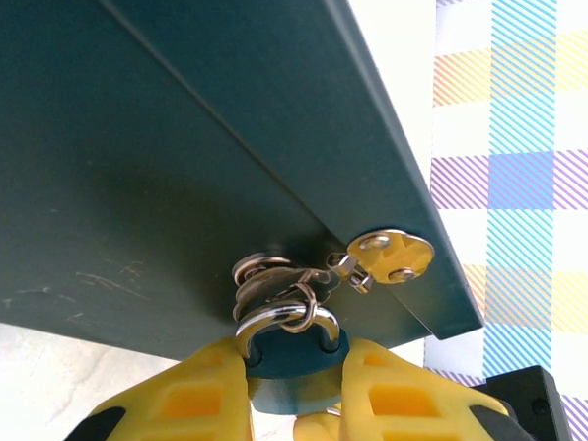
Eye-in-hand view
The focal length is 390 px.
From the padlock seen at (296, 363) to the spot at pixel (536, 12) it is 727mm.
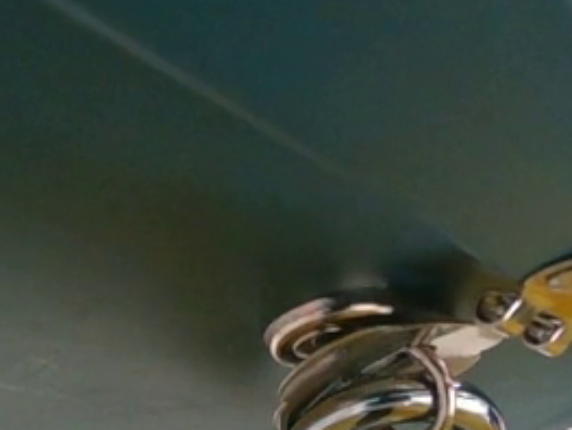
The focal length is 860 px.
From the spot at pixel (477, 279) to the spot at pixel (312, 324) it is 17mm.
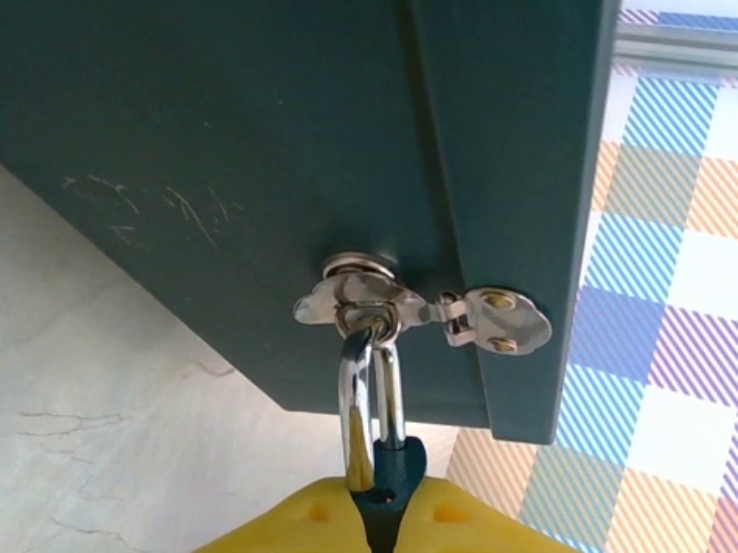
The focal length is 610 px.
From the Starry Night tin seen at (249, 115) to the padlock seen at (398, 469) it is 53mm.
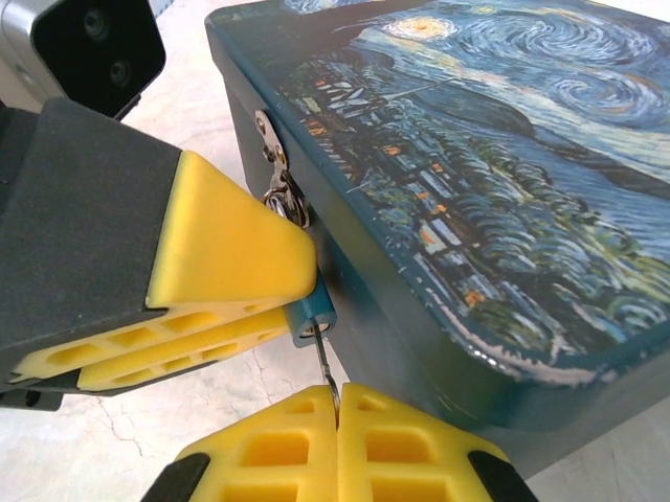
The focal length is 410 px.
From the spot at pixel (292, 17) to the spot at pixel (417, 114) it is 74mm.
